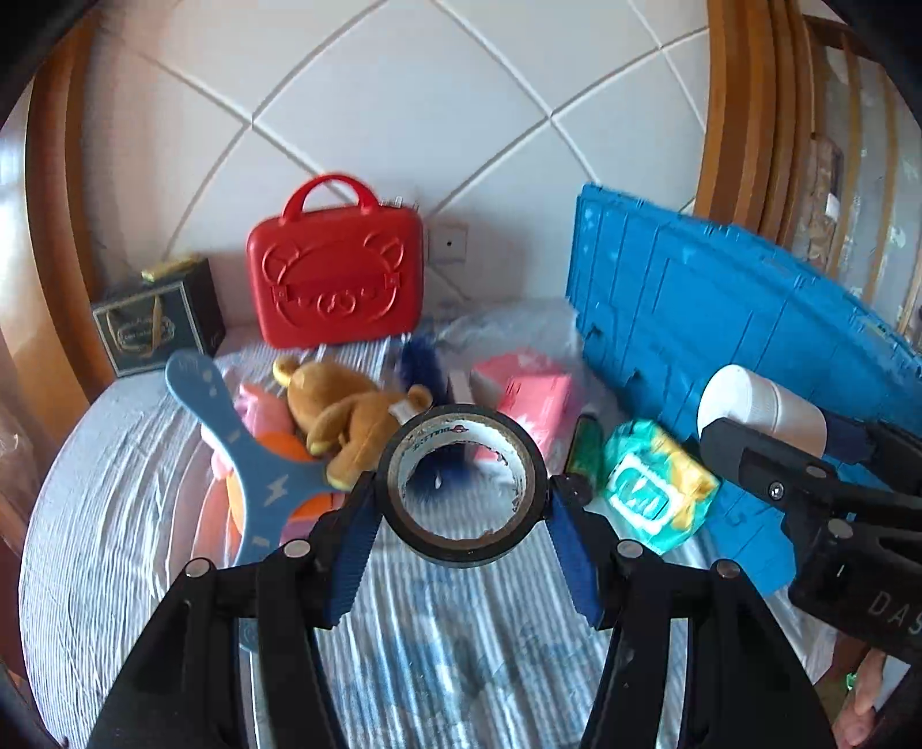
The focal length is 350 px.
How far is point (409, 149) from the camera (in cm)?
53.7
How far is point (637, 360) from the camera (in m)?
0.377
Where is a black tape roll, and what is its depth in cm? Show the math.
Pixel: (446, 425)
Endpoints: (403, 425), (519, 541)
Size in pixels = sqrt((519 - 403)^2 + (541 - 425)^2) = 164 px
Real size: about 5.4 cm
Distance = focal length * real size / size in pixels = 350 * 5.4 / 164 = 11.5 cm
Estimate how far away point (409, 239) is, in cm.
50.1
